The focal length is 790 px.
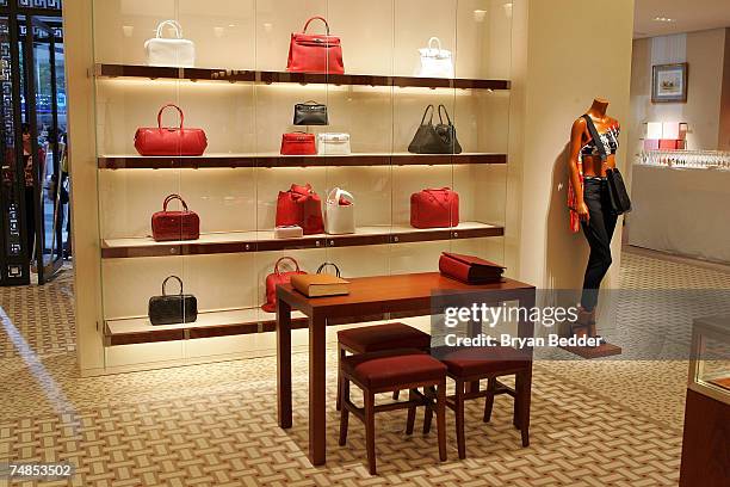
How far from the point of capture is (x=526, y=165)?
541 centimetres

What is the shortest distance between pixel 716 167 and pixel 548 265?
15.2ft

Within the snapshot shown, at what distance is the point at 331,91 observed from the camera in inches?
206

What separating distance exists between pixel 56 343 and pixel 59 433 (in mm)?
1871

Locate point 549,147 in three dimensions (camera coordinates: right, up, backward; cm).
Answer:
(128, 67, -545)

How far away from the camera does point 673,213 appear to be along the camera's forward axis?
955cm

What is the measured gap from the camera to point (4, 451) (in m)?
3.67

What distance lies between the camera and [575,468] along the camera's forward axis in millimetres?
3543

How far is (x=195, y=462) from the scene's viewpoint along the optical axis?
3578mm

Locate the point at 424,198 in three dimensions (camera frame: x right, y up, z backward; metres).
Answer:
(0.41, 0.31, -5.46)

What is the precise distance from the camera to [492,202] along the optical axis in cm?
571

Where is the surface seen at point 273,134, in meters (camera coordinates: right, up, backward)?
(-0.60, 0.71, -5.15)

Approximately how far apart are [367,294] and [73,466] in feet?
5.02

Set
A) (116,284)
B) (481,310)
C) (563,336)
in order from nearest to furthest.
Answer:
(481,310), (116,284), (563,336)

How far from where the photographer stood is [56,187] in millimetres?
8281

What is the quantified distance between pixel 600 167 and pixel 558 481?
2.49 meters

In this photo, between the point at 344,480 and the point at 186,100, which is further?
the point at 186,100

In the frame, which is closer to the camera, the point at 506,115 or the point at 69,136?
the point at 69,136

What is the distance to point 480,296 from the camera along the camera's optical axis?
12.5ft

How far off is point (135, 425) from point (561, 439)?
214 cm

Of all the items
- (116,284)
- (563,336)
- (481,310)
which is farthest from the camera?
(563,336)

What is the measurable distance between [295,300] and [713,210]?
6904 millimetres

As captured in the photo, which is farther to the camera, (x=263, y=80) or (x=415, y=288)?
(x=263, y=80)
